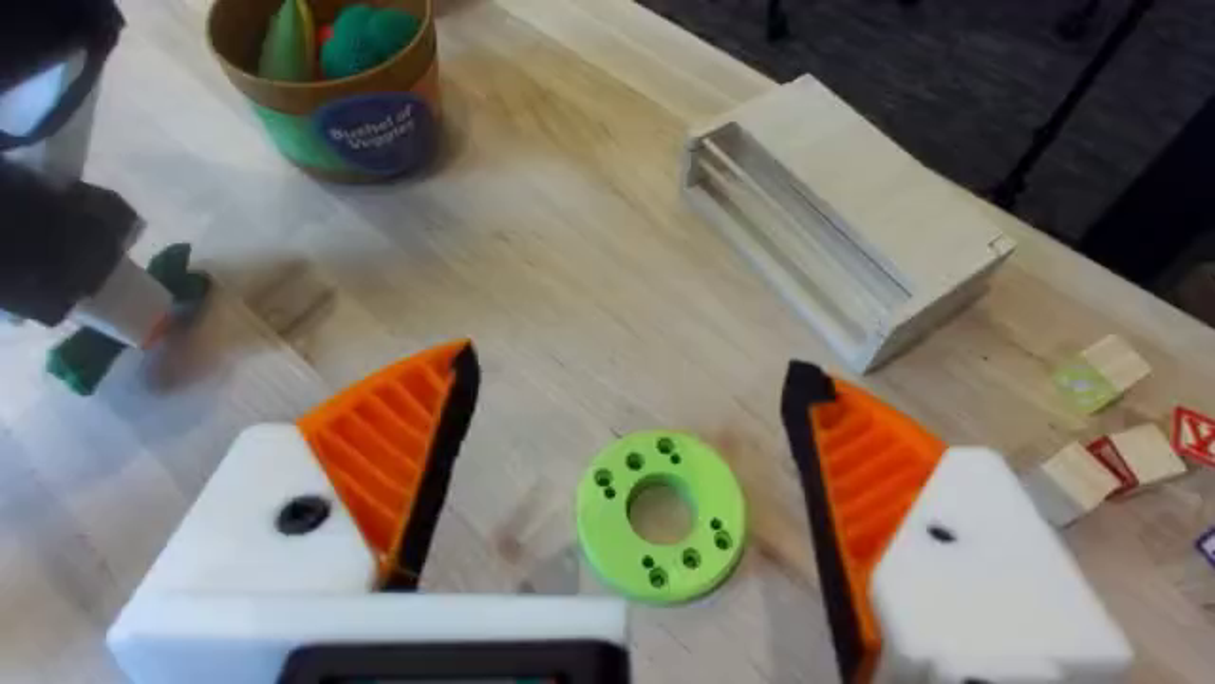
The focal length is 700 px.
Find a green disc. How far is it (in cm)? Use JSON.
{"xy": [665, 572], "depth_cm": 34.3}
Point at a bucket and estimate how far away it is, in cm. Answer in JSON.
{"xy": [352, 126], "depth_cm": 43.1}
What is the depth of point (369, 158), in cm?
46.1
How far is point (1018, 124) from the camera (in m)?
1.82
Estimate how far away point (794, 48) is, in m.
1.94
